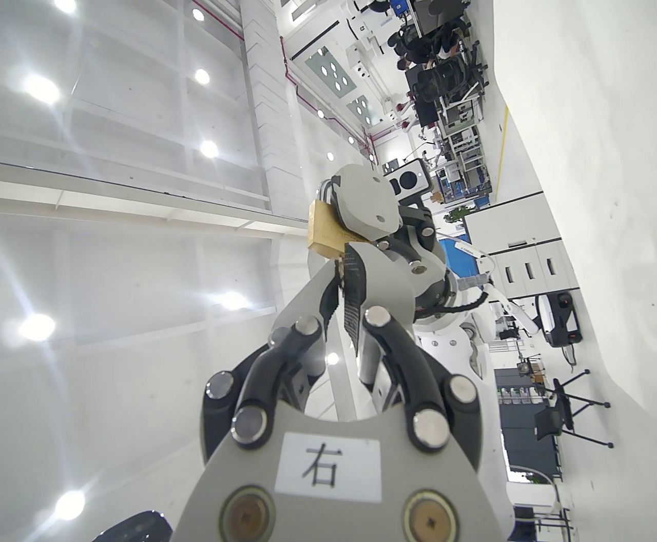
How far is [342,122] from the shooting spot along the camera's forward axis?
5760 millimetres

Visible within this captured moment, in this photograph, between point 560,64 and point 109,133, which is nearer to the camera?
point 560,64

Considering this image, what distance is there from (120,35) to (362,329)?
4.323m

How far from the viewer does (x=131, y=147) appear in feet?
8.225

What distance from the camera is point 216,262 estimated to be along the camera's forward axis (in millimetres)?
3130

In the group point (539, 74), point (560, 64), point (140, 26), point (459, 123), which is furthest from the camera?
point (459, 123)

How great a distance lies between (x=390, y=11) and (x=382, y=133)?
3201 millimetres

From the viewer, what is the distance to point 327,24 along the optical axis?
160.04 inches

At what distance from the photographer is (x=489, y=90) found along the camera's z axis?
11.511ft

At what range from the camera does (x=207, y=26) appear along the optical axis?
3.433 m

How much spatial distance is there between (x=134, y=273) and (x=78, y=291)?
18.91 inches

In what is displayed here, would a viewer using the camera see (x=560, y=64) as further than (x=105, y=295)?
No

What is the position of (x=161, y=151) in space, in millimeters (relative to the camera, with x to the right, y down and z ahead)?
(-1997, -1248, 2743)

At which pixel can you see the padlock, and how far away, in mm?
(323, 230), 135 mm

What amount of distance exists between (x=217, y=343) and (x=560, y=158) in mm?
3386

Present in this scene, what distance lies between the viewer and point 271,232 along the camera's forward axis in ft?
11.725

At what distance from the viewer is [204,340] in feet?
9.379

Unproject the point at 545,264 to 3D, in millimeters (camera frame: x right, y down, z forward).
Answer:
(1599, 49, 1789)
